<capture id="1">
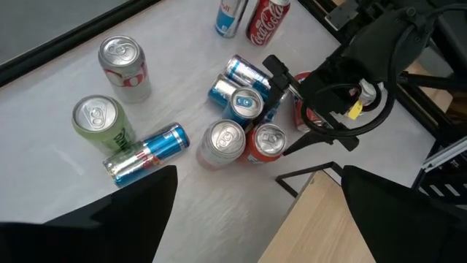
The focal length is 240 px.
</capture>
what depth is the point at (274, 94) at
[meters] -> 0.357 m
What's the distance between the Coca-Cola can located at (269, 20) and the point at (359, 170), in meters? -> 0.457 m
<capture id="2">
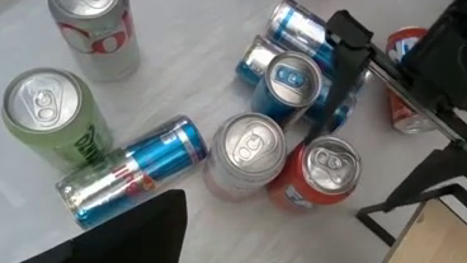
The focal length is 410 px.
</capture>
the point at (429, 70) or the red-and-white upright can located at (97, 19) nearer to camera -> the point at (429, 70)
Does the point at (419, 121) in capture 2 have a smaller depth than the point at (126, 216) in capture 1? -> no
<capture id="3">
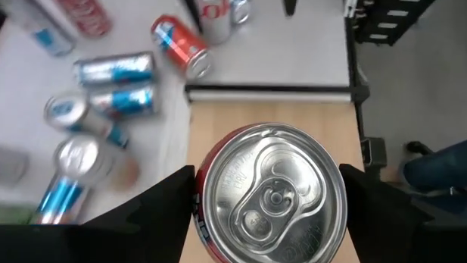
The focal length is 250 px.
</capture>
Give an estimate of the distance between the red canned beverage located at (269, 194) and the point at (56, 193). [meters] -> 0.389 m
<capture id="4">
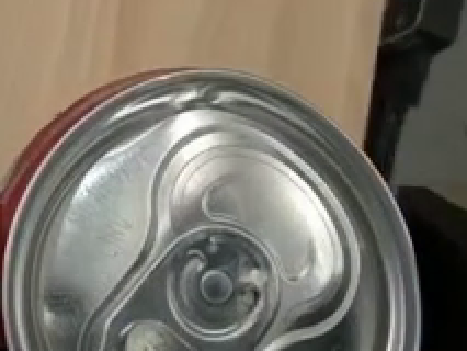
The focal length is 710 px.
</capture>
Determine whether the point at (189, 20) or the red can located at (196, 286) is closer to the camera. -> the red can located at (196, 286)
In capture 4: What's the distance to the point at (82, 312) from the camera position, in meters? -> 0.085 m
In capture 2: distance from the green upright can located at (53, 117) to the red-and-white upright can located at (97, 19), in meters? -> 0.090 m
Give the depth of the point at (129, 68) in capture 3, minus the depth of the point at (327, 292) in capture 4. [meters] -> 0.338 m
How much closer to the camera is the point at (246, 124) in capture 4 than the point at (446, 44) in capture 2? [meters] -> 0.187 m
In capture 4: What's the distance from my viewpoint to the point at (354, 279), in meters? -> 0.092 m
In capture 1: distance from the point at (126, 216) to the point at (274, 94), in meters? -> 0.314 m
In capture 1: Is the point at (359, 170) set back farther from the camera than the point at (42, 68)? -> no
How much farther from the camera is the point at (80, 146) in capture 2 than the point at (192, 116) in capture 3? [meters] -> 0.078 m
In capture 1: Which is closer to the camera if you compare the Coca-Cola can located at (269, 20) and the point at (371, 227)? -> the point at (371, 227)
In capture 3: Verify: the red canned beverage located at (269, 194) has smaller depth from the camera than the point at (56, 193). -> yes
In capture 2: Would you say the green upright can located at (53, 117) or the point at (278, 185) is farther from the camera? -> the point at (278, 185)
